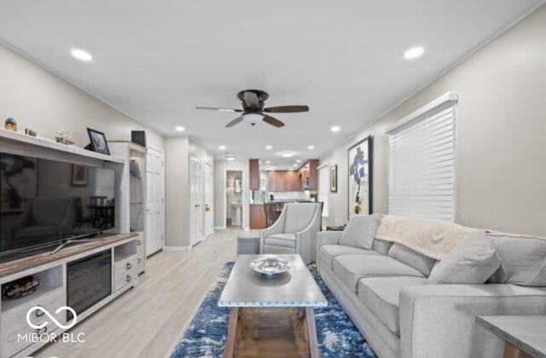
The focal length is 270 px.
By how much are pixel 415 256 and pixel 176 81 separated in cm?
299

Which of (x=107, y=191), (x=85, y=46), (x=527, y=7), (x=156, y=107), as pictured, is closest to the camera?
(x=527, y=7)

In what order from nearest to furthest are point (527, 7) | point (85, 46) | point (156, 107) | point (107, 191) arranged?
point (527, 7), point (85, 46), point (107, 191), point (156, 107)

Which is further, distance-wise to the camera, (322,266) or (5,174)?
(322,266)

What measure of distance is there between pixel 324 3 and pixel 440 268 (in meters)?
1.85

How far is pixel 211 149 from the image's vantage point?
281 inches

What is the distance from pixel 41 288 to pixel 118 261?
33.4 inches

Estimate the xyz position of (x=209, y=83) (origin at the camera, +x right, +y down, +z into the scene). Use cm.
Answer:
(-69, -105, 291)

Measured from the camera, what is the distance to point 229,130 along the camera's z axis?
16.5 ft

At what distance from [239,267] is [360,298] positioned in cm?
110

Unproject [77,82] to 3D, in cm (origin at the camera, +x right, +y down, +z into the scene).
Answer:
(-215, -106, 292)

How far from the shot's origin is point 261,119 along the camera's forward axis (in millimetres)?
3182

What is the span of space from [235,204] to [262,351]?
8149mm

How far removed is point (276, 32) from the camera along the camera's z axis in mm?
2006

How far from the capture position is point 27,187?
209 cm

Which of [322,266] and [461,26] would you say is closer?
[461,26]

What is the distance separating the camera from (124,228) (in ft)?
10.8

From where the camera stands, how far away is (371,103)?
3.64 m

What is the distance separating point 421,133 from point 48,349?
13.1 ft

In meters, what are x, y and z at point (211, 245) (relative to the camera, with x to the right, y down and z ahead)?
(-1.39, 1.50, 5.99)

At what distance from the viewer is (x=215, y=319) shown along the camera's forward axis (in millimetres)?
2443

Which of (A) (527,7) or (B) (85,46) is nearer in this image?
(A) (527,7)

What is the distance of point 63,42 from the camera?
2.15 metres
